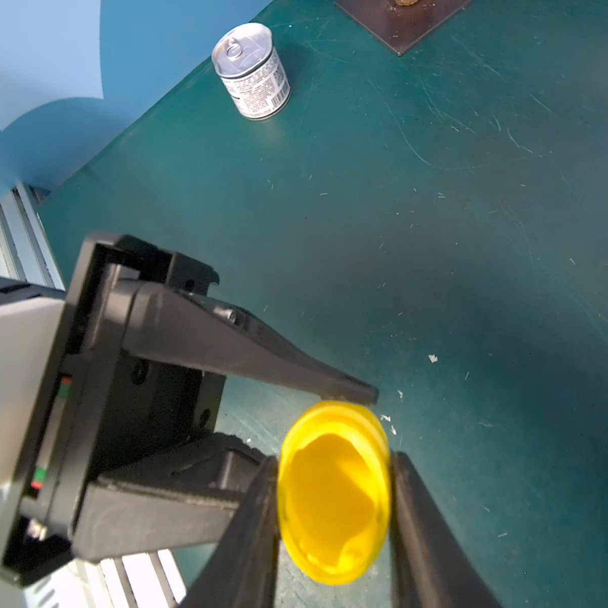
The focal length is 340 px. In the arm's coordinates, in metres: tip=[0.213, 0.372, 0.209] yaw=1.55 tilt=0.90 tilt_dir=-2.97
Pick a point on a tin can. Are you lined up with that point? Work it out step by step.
Tin can: pixel (252, 71)
Where the gripper would land if lowered vertically: (331, 479)
Gap right in the image ≈ -0.122 m
Gap up in the image ≈ 0.362 m
Image right, in the arm's axes = (cos(yaw), sin(yaw)) = (cos(1.55), sin(1.55)) = (0.021, 1.000)
Image up, in the arm's axes = (-sin(yaw), cos(yaw)) = (-1.000, 0.021)
Move = gap right · image right + gap up · image up = -0.122 · (0.021, 1.000) + 0.362 · (-1.000, 0.021) = (-0.365, -0.114) m
Goal = tip + move = (0.213, 0.372) + (-0.365, -0.114) = (-0.152, 0.258) m
Distance to move = √((-0.365)² + (-0.114)²) = 0.382 m
Lined up (within 0.02 m)? 0.382 ≥ 0.02, so no
